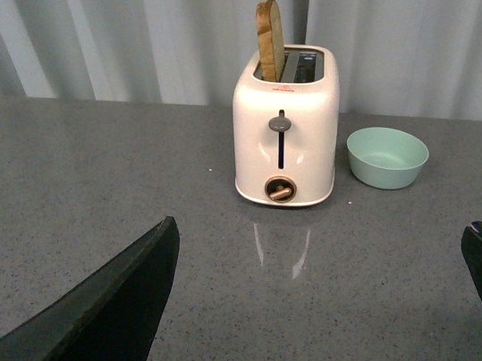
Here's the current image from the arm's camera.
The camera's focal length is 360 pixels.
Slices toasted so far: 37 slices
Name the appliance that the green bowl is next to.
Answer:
The green bowl is next to the toaster.
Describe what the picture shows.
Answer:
A pale pink toaster with a slice of bread sticking out of it stands on a speckled grey counter beside a small mint green bowl, with dark gripper fingers at the edges of the view.
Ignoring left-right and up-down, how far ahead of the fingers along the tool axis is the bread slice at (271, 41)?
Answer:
36.4 cm
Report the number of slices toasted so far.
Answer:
So far, 37 slices have been toasted.
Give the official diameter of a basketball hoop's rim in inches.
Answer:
A regulation basketball hoop's rim is 18 inches in diameter.
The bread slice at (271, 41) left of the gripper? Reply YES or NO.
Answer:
YES
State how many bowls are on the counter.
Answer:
One bowl.
